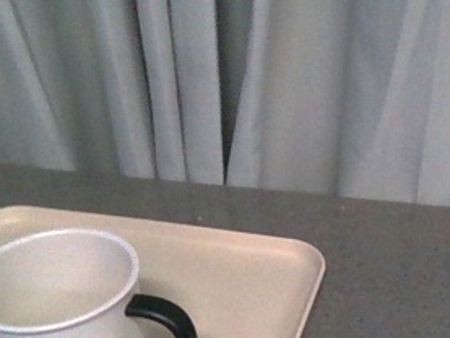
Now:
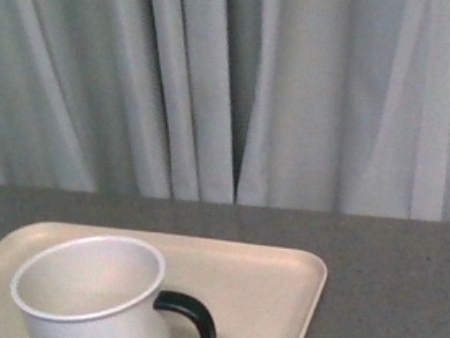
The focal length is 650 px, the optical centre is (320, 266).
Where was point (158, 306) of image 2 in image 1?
[130, 312]
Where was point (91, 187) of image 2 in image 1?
[69, 165]
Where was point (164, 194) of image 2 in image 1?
[148, 172]
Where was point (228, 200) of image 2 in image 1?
[217, 180]
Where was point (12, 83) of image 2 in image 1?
out of view
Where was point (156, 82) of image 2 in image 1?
[137, 50]
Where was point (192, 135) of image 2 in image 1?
[177, 110]
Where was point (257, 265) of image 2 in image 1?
[248, 256]
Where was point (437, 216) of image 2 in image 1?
[447, 199]
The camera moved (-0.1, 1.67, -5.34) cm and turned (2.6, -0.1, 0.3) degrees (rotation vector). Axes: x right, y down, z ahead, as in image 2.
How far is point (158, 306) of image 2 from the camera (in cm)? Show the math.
Match in image 1: (130, 312)
Lens distortion: small
Without the rotation = (130, 312) rotated by (-2.6, 0.1, -0.3) degrees = (131, 343)
Shift in y = 343 − 306 = 37 px
Pixels from centre = 343 − 266 = 77 px
Depth = (focal length × move down − pixels from centre × move ahead) ÷ shift = (650 × 1.67 − 77 × (-5.34)) ÷ 37 = (1085.5 − (-411.18)) ÷ 37 = 1496.68 ÷ 37 = 40.5 cm
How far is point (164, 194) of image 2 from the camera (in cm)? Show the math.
Match in image 1: (148, 172)
Lens distortion: small
Without the rotation = (148, 172) rotated by (-2.6, 0.1, -0.3) degrees = (150, 203)
Shift in x = 150 − 164 = -14 px
Pixels from centre = 150 − 320 = -170 px
Depth = (focal length × move right − pixels from centre × move ahead) ÷ shift = (650 × (-0.1) − (-170) × (-5.34)) ÷ (-14) = (-65 − 907.8) ÷ (-14) = -972.8 ÷ (-14) = 69.5 cm
